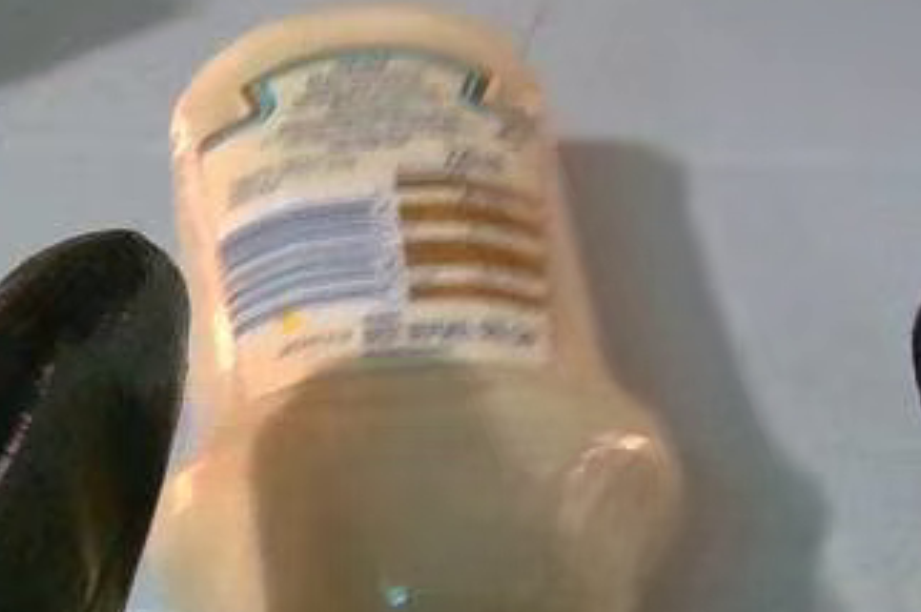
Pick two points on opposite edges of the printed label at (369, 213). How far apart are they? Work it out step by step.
Real span ~ 4.6 cm
Endpoints: (218, 229), (542, 195)
Span in the image = sqrt((542 - 218)**2 + (229 - 195)**2) = 326 px
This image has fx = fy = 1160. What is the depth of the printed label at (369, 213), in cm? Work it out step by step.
Depth = focal length * real span / span in the image = 1160 * 4.6 / 326 = 16.4 cm
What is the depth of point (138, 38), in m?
0.289
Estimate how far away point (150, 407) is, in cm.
9.2
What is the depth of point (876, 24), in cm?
27.4
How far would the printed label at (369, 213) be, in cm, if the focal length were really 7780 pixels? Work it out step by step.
Depth = focal length * real span / span in the image = 7780 * 4.6 / 326 = 109.8 cm
